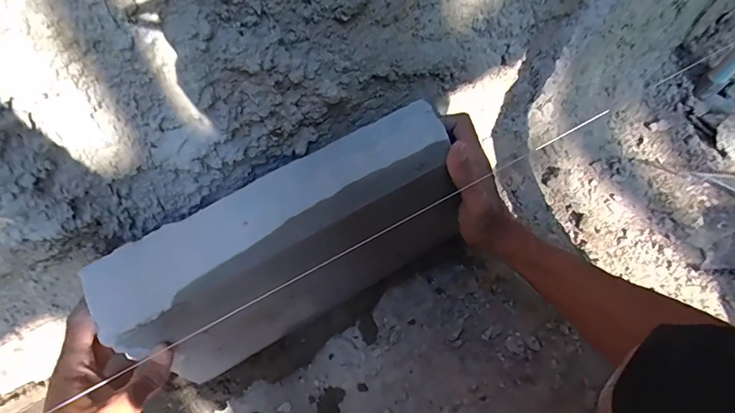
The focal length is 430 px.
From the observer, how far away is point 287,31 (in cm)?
30.8

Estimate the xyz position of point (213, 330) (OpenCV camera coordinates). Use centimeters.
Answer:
(-13.8, 11.1, 38.8)

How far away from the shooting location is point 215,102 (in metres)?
0.327

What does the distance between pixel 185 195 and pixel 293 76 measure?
0.154 m

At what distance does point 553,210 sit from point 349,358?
374mm

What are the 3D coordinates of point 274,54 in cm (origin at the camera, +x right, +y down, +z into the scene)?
(-6.7, -11.0, 31.3)

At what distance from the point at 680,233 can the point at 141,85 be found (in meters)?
0.713

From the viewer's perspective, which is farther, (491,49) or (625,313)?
(491,49)

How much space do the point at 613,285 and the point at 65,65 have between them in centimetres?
45.2

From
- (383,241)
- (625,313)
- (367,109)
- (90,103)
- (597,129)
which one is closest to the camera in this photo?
(90,103)

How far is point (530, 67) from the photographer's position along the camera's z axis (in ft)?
1.724

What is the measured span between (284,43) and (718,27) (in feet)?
2.560

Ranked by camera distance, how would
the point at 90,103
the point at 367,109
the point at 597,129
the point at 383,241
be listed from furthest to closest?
1. the point at 597,129
2. the point at 383,241
3. the point at 367,109
4. the point at 90,103

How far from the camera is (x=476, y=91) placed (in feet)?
1.653

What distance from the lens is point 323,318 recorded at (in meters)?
0.520

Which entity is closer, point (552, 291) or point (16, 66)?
point (16, 66)

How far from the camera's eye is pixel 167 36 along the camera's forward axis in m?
0.273

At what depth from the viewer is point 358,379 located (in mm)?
542

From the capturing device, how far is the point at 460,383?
1.780ft

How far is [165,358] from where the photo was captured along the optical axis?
13.91 inches

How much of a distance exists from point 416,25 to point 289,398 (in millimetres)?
446

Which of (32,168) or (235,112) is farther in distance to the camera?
(235,112)

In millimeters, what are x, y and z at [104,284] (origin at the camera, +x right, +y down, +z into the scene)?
(-204, 60, 334)
